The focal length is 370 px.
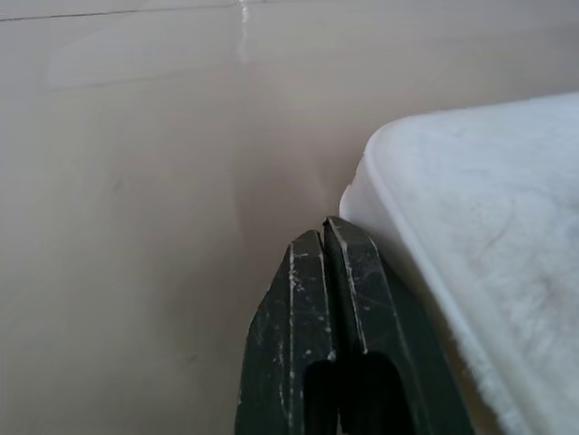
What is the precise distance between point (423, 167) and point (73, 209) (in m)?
0.096

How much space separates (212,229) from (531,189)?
0.084 metres

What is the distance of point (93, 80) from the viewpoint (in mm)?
138

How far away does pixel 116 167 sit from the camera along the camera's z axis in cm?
11.6

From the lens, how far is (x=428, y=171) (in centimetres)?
8.9

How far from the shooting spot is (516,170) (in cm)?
9.5

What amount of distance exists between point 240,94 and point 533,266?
0.111 meters

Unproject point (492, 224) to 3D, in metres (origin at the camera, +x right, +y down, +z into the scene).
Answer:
(0.045, 0.002, 0.081)

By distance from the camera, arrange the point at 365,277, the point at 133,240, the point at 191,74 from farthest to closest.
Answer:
the point at 191,74 > the point at 133,240 > the point at 365,277

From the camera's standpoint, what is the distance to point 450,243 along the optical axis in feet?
0.248

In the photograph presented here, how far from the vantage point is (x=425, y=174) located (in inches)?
3.46

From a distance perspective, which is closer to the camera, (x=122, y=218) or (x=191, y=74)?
(x=122, y=218)

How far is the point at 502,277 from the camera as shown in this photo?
7.3 cm

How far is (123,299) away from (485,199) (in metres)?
0.090

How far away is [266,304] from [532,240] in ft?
0.197

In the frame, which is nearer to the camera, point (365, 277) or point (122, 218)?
point (365, 277)

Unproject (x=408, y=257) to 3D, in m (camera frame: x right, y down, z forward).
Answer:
(0.023, 0.008, 0.071)

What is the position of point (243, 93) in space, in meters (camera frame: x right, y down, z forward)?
(-0.018, -0.047, 0.141)

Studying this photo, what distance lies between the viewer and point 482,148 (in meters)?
0.101

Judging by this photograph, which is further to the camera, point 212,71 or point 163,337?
point 212,71

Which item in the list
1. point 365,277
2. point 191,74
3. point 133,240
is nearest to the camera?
point 365,277

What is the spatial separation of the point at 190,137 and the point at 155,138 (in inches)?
0.45

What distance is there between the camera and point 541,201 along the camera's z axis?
0.087 m
